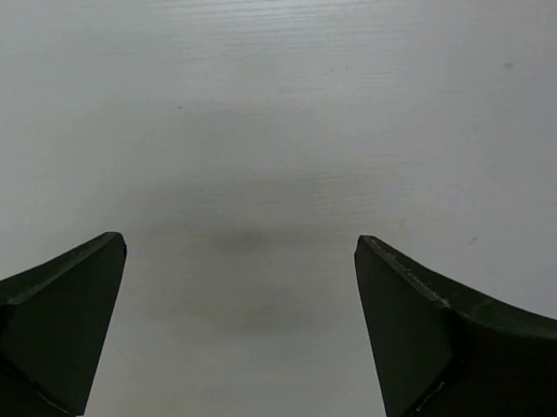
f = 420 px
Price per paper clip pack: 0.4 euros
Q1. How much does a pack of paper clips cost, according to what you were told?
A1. A pack of paper clips costs 0.4 euros.

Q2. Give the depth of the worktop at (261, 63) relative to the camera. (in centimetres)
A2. About 26.3 centimeters.

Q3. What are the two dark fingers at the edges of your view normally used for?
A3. They are normally used for gripping and picking up objects.

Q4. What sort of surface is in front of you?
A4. A pale, whitish flat surface

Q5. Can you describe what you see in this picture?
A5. I see two dark gripper fingers at the lower left and right, over a bare, pale surface with faint grain and a few small specks.

